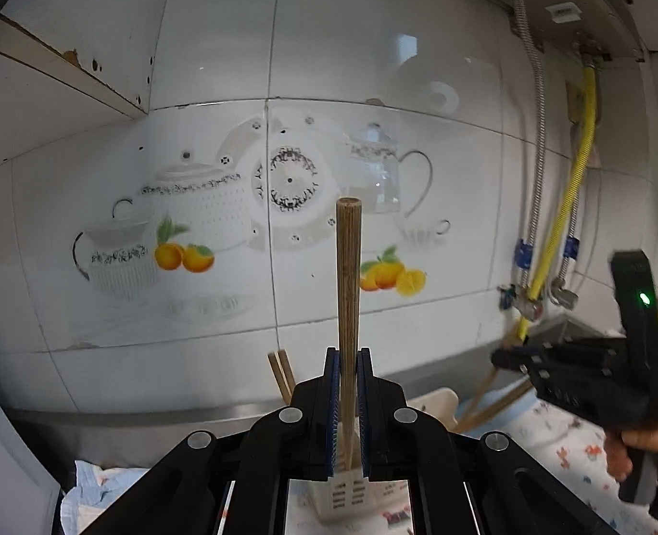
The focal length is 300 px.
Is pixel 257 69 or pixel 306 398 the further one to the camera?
pixel 257 69

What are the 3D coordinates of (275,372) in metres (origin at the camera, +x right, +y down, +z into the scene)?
(-0.050, 0.096, 0.257)

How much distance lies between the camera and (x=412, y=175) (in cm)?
33.2

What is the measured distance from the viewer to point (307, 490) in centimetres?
32.3

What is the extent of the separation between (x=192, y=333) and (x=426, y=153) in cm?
34.9

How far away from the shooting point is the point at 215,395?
340 mm

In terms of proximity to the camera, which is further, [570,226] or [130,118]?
[570,226]

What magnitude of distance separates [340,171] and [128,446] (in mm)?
459

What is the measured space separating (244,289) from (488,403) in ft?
1.568

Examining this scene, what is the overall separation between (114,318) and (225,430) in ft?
0.643

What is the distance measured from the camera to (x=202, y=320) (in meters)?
0.308

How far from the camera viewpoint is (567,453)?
29.7cm

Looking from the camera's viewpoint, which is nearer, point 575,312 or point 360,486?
point 360,486

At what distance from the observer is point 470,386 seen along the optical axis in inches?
17.99

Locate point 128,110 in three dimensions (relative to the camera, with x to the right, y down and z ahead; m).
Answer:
(-0.182, -0.142, 0.192)

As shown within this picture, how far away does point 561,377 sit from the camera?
0.473 ft

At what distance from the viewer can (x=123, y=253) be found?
0.849 feet
